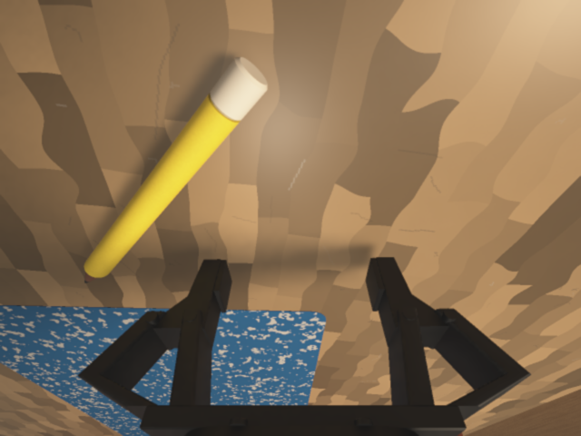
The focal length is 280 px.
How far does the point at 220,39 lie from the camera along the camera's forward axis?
0.079 metres

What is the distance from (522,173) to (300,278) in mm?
108

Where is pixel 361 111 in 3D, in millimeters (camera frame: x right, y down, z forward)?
(24, -35, 92)

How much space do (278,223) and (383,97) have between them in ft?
0.216

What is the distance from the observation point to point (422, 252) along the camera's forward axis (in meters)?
0.139

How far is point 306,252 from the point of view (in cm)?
13.9

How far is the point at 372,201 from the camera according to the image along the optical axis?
117 mm

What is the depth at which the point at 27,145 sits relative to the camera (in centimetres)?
10.1

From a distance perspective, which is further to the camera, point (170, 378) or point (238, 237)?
point (170, 378)

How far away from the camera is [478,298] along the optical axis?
16.5 centimetres

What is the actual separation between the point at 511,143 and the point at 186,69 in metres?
0.113

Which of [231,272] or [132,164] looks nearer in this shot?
[132,164]

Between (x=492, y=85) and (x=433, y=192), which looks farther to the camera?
(x=433, y=192)

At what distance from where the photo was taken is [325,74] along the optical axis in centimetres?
8.5

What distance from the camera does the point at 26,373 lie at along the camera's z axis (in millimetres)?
252

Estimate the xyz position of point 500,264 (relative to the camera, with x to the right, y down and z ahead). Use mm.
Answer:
(109, 24, 144)

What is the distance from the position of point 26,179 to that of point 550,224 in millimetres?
223
